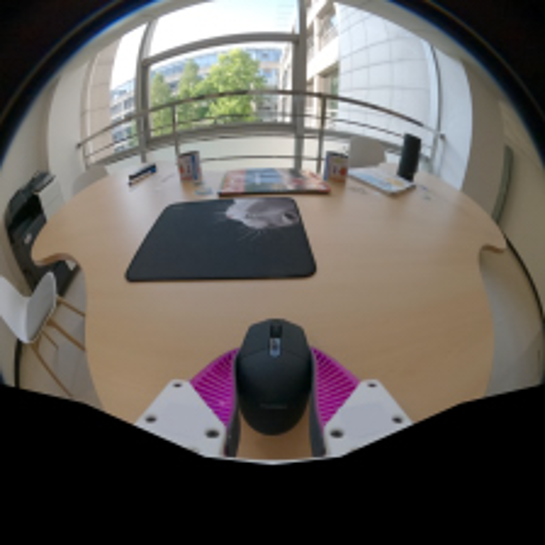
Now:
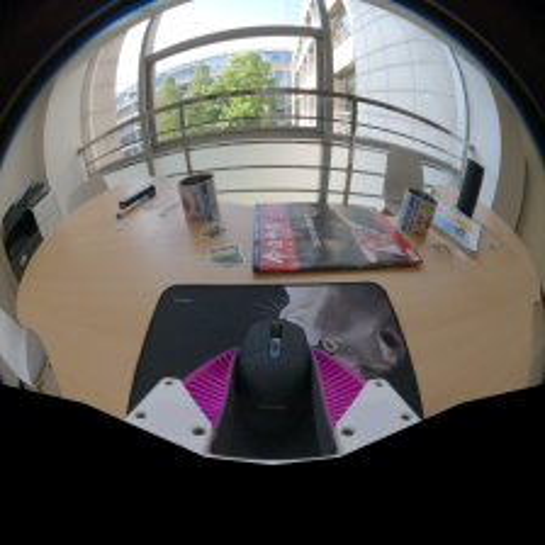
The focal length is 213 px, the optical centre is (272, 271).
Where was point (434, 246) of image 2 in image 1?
[350, 188]
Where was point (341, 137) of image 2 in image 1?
[312, 130]
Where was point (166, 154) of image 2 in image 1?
[158, 147]
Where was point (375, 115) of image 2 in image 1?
[344, 110]
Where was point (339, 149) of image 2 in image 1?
[310, 141]
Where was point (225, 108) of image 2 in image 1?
[212, 105]
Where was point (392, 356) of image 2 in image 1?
[290, 222]
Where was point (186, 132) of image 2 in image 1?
[176, 128]
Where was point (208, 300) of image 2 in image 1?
[191, 206]
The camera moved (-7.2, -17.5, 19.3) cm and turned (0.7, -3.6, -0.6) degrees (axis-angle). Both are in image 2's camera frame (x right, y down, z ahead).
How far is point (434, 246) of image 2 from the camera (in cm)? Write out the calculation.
Match in image 1: (350, 188)
Lens distortion: too large to triangulate
Depth by eye ~ 33.5 cm
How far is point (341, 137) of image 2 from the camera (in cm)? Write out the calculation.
Match in image 1: (312, 130)
Lens distortion: too large to triangulate
Depth by eye ~ 135.2 cm
